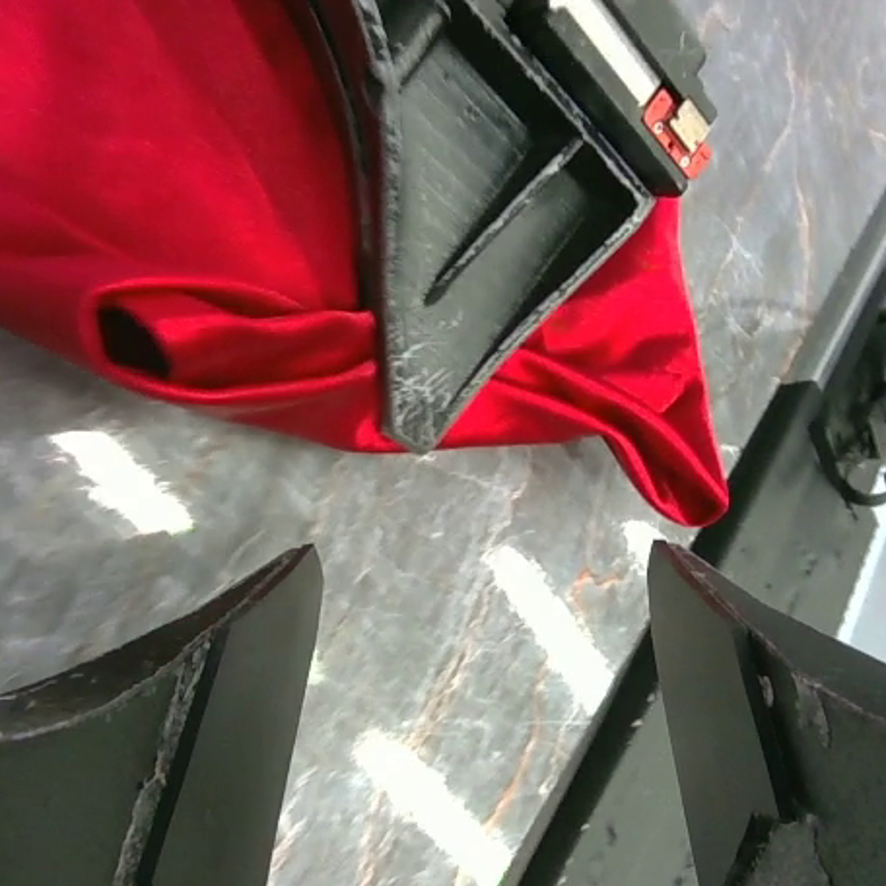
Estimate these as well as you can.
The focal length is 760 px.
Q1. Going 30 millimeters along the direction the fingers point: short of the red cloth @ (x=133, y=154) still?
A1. Yes.

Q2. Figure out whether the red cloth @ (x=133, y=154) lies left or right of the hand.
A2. left

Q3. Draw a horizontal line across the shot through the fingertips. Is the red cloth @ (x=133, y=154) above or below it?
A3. Above.

